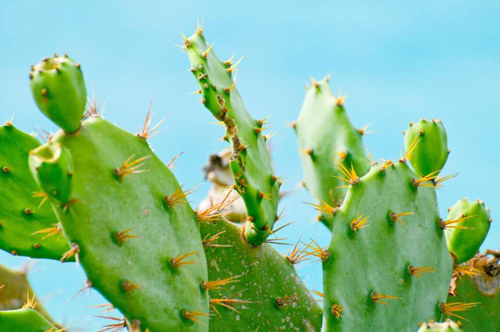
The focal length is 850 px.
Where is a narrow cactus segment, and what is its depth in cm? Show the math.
Location: (239, 138)
Edges: (198, 30), (269, 234)
Apparent size = √((269 - 198)² + (234 - 30)²) = 216 px
Real size ≈ 18.5 cm
Depth = focal length × real size / apparent size = 850 × 18.5 / 216 = 72.8 cm
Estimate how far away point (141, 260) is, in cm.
62.0
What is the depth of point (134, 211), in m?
0.630
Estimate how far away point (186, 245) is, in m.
0.655
